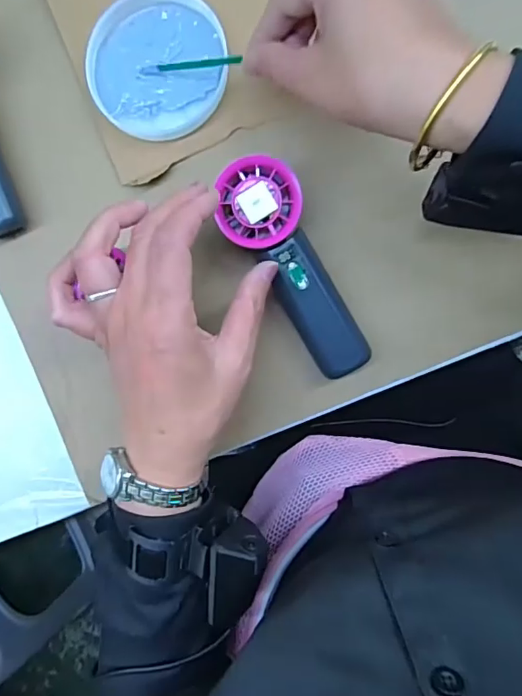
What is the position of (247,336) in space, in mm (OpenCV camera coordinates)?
(-9, -7, 294)

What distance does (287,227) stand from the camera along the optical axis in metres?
0.33

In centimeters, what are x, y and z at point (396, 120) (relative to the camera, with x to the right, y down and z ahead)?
(6.4, -10.9, 24.6)

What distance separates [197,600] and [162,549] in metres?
0.06

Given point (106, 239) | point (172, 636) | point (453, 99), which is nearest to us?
point (453, 99)

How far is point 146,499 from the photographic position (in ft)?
0.94

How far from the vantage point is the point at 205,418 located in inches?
10.95

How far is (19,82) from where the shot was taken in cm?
37.6

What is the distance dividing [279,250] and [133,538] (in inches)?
7.94

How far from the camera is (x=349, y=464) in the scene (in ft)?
1.40

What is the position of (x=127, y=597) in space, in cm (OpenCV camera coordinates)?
(-8.4, 15.5, 31.0)

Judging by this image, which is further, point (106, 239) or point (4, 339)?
point (4, 339)

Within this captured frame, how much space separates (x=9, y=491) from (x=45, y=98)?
315 millimetres

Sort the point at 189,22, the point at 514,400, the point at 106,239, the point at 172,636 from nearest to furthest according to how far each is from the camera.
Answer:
1. the point at 106,239
2. the point at 172,636
3. the point at 189,22
4. the point at 514,400

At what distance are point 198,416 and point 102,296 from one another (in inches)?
3.41

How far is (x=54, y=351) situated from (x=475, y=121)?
1.045ft

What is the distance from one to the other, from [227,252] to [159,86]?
0.13 m

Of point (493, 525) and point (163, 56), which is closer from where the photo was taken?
point (493, 525)

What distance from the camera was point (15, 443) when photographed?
0.39 metres

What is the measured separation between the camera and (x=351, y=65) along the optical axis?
24.5cm

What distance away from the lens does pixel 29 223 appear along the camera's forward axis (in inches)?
15.04

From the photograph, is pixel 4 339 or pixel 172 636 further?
pixel 4 339

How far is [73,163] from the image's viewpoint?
15.28 inches
